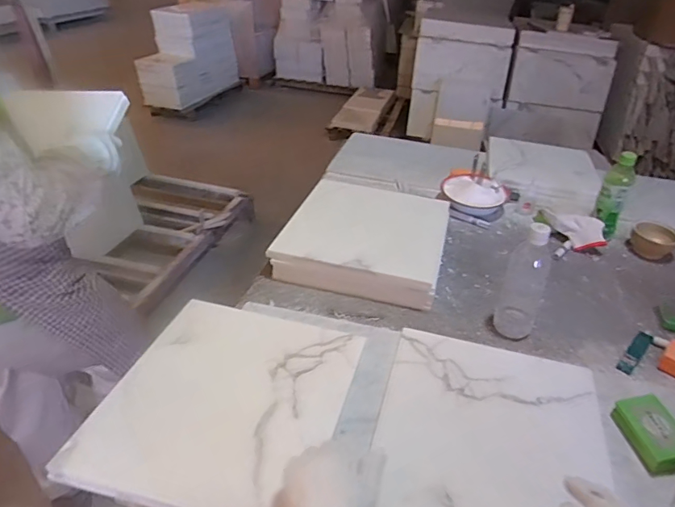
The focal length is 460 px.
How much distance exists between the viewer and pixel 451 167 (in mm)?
1200

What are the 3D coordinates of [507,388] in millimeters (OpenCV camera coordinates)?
(247, 196, 645)

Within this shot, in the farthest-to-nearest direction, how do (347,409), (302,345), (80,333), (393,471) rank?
1. (80,333)
2. (302,345)
3. (347,409)
4. (393,471)

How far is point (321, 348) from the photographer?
2.305ft

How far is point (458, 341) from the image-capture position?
72.9 centimetres

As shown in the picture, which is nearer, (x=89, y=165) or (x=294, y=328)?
(x=294, y=328)

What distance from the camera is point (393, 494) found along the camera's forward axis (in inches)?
21.18

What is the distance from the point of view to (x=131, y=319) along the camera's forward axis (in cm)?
115.9

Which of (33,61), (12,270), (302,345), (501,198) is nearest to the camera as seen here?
(302,345)

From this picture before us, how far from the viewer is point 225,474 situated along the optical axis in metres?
0.556

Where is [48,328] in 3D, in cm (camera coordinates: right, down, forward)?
(-51.9, 13.6, 88.3)

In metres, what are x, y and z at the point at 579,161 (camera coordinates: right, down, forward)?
(0.691, -0.261, 1.249)

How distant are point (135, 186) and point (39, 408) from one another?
1.674 m

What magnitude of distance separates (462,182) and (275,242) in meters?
0.519

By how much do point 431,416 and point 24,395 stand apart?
0.937 meters

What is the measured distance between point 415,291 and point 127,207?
1.728m

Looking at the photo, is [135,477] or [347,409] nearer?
[135,477]

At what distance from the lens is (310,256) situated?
0.855 m

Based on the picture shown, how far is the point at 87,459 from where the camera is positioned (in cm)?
56.9

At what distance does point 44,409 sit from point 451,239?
39.40 inches

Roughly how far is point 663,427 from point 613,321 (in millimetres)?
271

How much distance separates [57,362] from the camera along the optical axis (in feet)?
3.249

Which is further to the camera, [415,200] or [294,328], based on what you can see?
[415,200]
